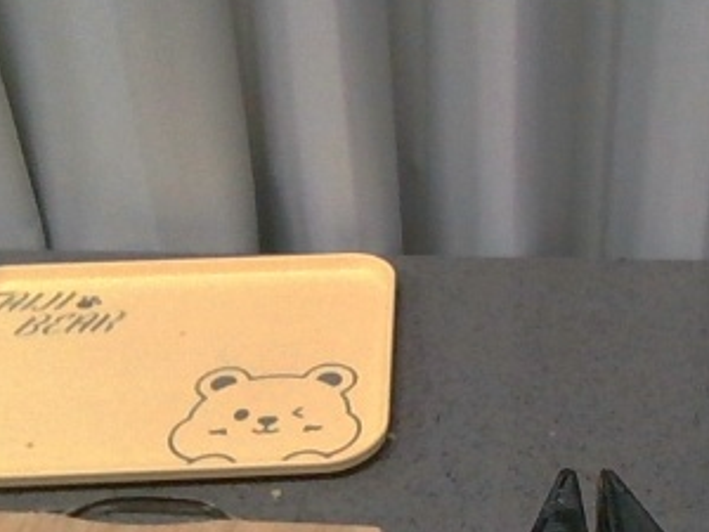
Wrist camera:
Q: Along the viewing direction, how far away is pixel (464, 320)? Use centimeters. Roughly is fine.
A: 64 cm
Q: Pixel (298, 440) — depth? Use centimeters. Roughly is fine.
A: 53 cm
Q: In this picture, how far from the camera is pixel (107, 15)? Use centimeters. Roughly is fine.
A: 65 cm
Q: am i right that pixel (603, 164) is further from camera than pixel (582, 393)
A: Yes
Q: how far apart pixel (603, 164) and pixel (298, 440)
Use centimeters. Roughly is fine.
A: 32 cm
